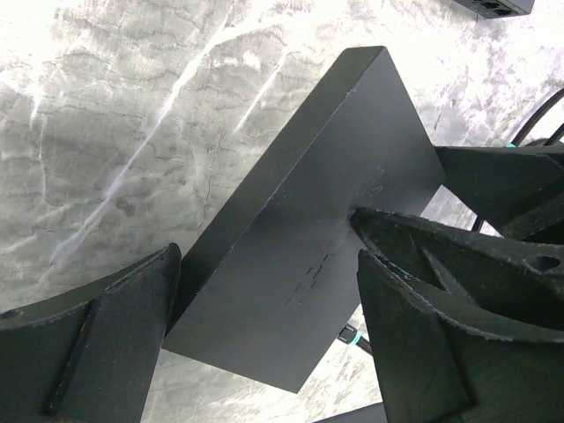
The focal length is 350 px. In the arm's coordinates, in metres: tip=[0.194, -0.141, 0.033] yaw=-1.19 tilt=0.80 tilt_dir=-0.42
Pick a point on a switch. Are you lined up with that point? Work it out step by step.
Switch: at (308, 229)
Where the gripper would land, going straight down: (267, 254)
Offset right in the picture ≈ 0.022 m
Offset up in the picture ≈ 0.007 m
Picture right, in the arm's axes = (cos(yaw), sin(yaw)) = (cos(-1.19), sin(-1.19)) = (0.372, -0.928)
Picture up, in the arm's axes = (-sin(yaw), cos(yaw)) = (0.928, 0.372)
Move = offset right × picture right + offset up × picture up = 0.022 × (0.372, -0.928) + 0.007 × (0.928, 0.372) = (0.015, -0.018) m
Goal = tip + move = (0.194, -0.141) + (0.015, -0.018) = (0.209, -0.159) m
Distance to move = √(0.015² + (-0.018)²) = 0.023 m
Lined up (within 0.02 m)? 0.023 ≥ 0.02, so no
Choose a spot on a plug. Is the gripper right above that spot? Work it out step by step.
Plug: at (350, 335)
Where the gripper would land, going straight down: (267, 254)
Offset right in the picture ≈ 0.081 m
Offset up in the picture ≈ -0.095 m
Picture right, in the arm's axes = (cos(yaw), sin(yaw)) = (cos(-1.19), sin(-1.19)) = (0.372, -0.928)
Picture up, in the arm's axes = (-sin(yaw), cos(yaw)) = (0.928, 0.372)
Move = offset right × picture right + offset up × picture up = 0.081 × (0.372, -0.928) + (-0.095) × (0.928, 0.372) = (-0.058, -0.111) m
Goal = tip + move = (0.194, -0.141) + (-0.058, -0.111) = (0.136, -0.252) m
Distance to move = √((-0.058)² + (-0.111)²) = 0.125 m
Lined up (within 0.02 m)? 0.125 ≥ 0.02, so no
